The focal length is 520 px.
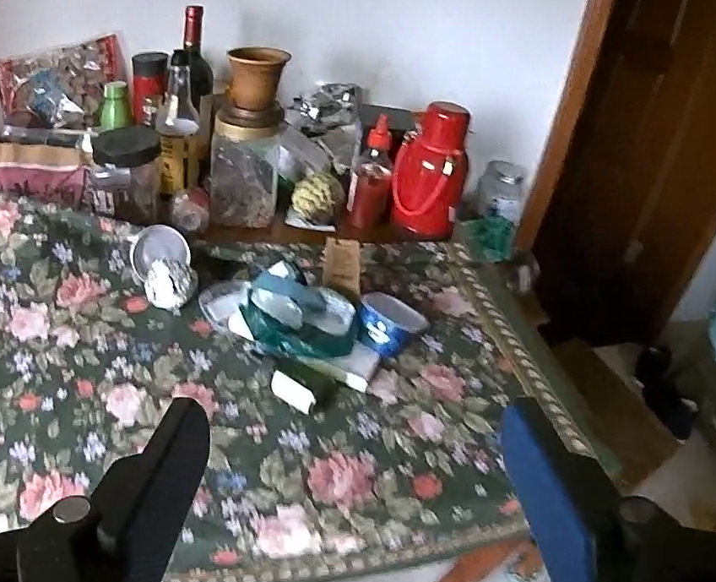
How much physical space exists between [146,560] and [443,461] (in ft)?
1.384

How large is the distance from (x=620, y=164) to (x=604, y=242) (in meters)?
0.331

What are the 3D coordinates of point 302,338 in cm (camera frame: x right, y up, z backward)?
(-5.3, -4.5, -49.2)

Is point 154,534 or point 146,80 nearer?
point 154,534

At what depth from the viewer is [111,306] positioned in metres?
0.552

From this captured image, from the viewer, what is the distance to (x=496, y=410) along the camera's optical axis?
0.524 meters

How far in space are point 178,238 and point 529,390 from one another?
0.439 metres

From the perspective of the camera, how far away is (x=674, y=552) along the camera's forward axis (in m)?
0.063

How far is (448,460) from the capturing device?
0.466 metres

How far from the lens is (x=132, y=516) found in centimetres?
7.5

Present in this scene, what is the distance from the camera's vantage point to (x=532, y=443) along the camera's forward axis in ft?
0.314

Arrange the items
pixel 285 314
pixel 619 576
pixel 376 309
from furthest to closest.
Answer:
1. pixel 376 309
2. pixel 285 314
3. pixel 619 576

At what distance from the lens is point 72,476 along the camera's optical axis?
1.256 ft

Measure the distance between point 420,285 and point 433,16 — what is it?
552 mm

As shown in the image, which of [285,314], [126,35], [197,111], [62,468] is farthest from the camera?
[126,35]

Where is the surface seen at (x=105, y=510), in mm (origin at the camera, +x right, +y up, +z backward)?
(-43, -38, -75)

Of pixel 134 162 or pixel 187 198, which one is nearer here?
pixel 134 162

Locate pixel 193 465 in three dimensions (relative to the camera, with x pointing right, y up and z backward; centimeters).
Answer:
(-3.5, -3.7, -10.3)

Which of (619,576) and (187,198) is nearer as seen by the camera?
(619,576)

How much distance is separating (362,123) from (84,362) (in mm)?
502

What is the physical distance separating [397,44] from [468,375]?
2.165ft

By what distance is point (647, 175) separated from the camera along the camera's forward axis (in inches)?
66.03

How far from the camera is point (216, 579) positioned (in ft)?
1.331
